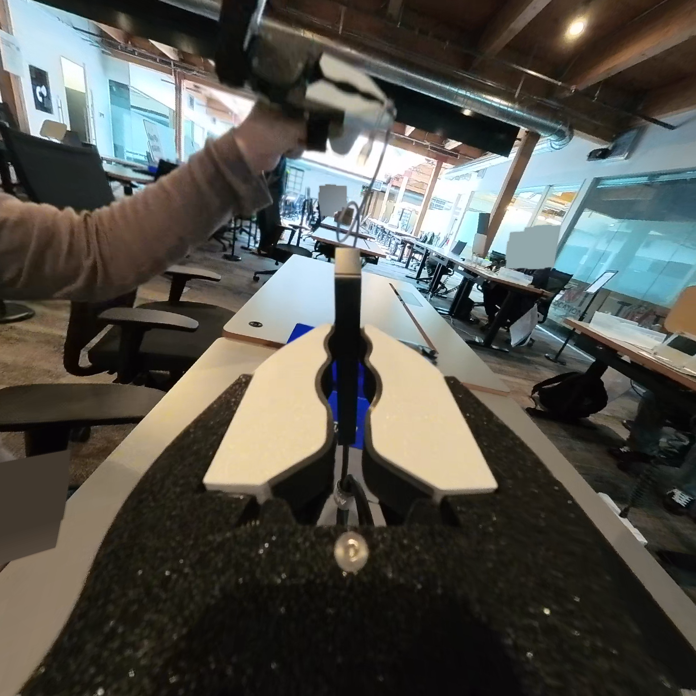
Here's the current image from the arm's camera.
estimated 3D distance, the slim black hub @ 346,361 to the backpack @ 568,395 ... 2.7 metres
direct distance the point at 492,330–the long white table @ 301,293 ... 2.8 metres
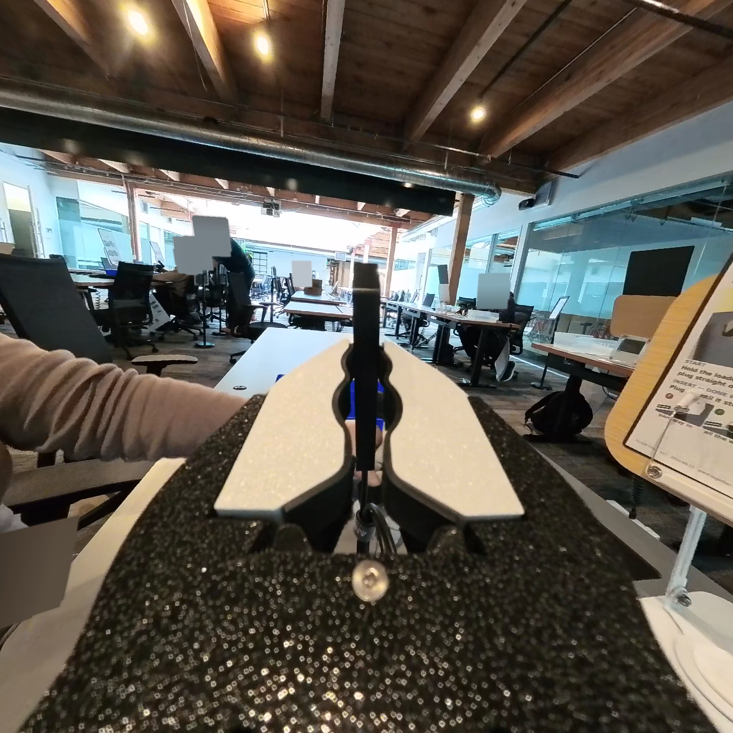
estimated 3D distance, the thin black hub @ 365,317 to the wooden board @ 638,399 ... 0.4 metres
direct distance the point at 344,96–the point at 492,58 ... 1.9 metres
